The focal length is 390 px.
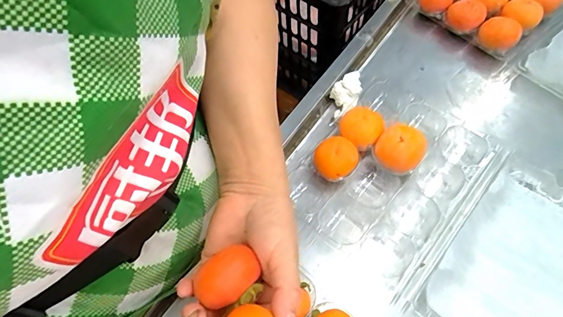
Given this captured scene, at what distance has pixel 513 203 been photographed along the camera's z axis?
0.44 m

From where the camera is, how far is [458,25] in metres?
0.55

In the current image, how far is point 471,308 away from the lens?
0.39 m

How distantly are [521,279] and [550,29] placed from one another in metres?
0.37

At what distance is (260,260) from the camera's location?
0.28 m

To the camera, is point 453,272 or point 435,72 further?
point 435,72

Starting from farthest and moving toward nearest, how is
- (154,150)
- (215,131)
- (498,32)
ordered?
(498,32) > (215,131) > (154,150)

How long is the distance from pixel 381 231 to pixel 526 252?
152 millimetres

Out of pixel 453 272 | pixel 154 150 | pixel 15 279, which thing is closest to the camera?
pixel 15 279

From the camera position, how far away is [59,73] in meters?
0.16

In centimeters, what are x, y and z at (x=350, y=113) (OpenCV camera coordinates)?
(8.3, -5.4, 47.3)

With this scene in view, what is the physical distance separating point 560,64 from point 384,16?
24.9 cm

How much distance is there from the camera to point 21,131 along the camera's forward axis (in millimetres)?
152

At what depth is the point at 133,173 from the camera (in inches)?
8.47

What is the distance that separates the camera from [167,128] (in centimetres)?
23.6

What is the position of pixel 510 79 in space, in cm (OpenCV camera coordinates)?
(31.1, -10.8, 53.0)

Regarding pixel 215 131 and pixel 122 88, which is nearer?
pixel 122 88

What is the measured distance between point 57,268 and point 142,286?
0.418ft

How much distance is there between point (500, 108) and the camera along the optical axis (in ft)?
1.68

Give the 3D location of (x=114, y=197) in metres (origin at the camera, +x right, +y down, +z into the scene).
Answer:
(-0.088, 0.020, 0.206)

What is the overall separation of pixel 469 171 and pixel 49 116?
16.32 inches

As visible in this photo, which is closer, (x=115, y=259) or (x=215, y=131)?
(x=115, y=259)
